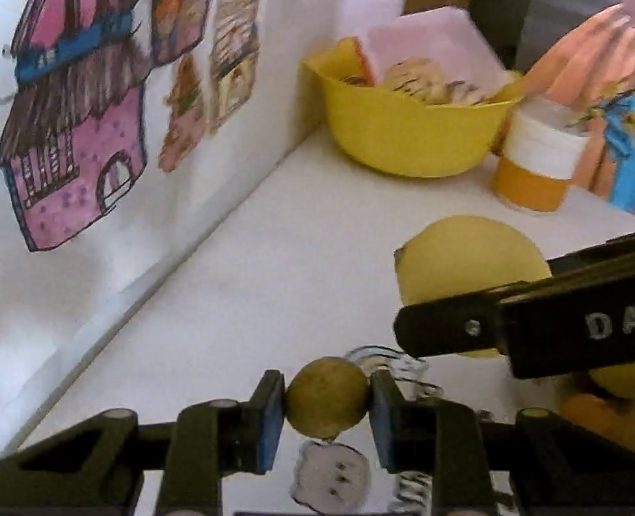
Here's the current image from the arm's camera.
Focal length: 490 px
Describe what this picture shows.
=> Black gripper jaws hold a small round yellow-brown object over a white surface, with another black tool holding a larger yellow object at the right, a yellow bowl and a white and orange cup behind, and colorful drawings on the wall at the left.
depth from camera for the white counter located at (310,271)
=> 319 millimeters.
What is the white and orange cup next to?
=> It is next to the yellow bowl.
